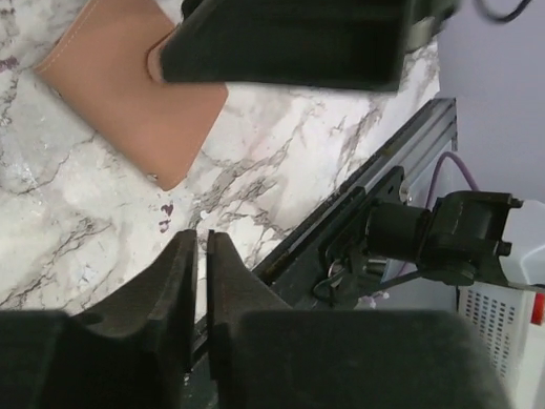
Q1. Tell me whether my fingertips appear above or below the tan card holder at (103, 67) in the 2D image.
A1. Below.

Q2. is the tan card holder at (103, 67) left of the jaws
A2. Yes.

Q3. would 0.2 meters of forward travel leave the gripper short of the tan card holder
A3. No.

